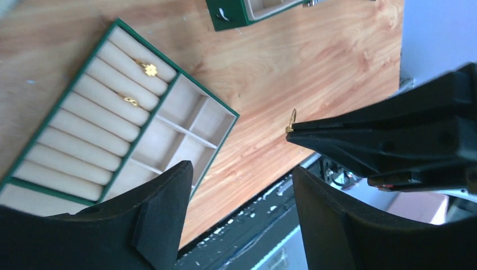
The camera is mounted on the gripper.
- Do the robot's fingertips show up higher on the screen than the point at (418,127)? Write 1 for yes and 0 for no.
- 0
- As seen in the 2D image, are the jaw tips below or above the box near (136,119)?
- below
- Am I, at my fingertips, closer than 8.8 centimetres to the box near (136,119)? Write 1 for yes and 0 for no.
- 0
